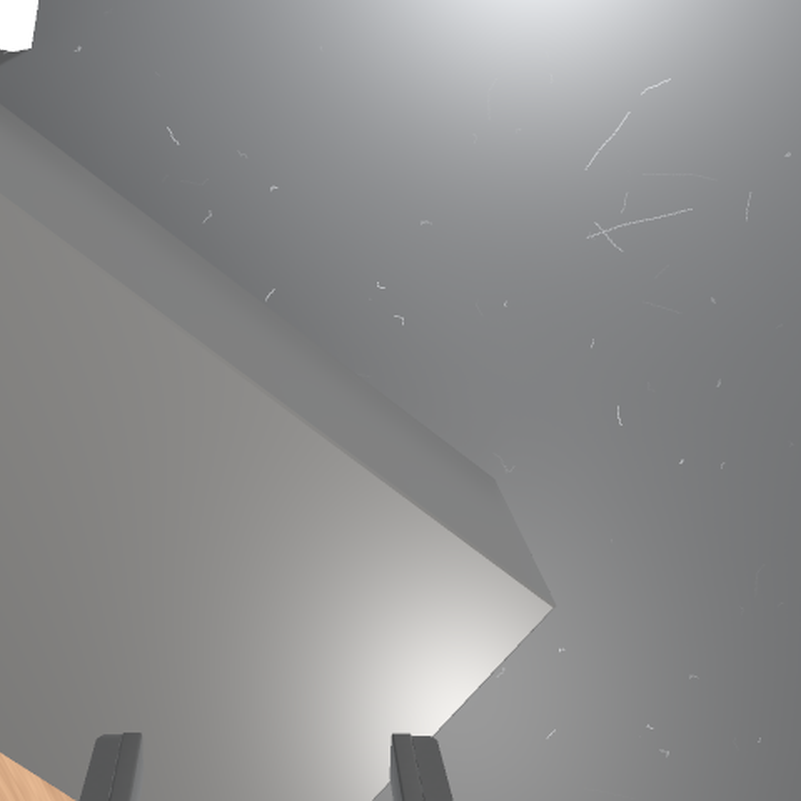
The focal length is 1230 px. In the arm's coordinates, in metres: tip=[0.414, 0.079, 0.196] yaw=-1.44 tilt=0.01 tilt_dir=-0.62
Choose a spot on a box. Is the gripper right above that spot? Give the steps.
Box: at (92, 488)
Where the gripper would land: (264, 250)
Gap right in the image ≈ -0.045 m
Gap up in the image ≈ -0.043 m
Image right, in the arm's axes = (cos(yaw), sin(yaw)) = (cos(-1.44), sin(-1.44)) = (0.130, -0.991)
Image up, in the arm's axes = (-sin(yaw), cos(yaw)) = (0.991, 0.130)
Move = gap right × image right + gap up × image up = -0.045 × (0.130, -0.991) + (-0.043) × (0.991, 0.130) = (-0.048, 0.039) m
Target = tip + move = (0.414, 0.079) + (-0.048, 0.039) = (0.366, 0.118) m
Length of the move = √((-0.048)² + 0.039²) = 0.062 m
Lined up (within 0.02 m)? 0.062 ≥ 0.02, so no
